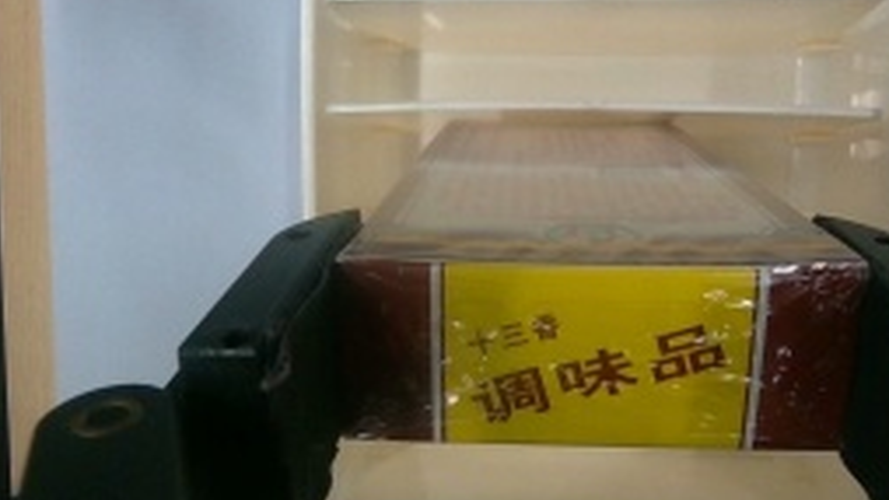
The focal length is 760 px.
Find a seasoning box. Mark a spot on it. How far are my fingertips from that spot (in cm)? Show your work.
Where the fingertips would meet: at (566, 278), depth: about 11.2 cm
Seasoning box: at (596, 340), depth: about 8.1 cm
Forward = object depth - fingertip depth = 8.1 - 11.2 = -3.1 cm
Right of the fingertips: about 0.1 cm
Down from the fingertips: about 0.5 cm
Total distance = sqrt(forward^2 + right^2 + down^2) = sqrt((-3.1)^2 + 0.1^2 + 0.5^2) = 3.1 cm
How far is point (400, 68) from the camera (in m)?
0.23
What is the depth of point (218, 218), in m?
0.25
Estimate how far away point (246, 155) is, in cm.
24.5
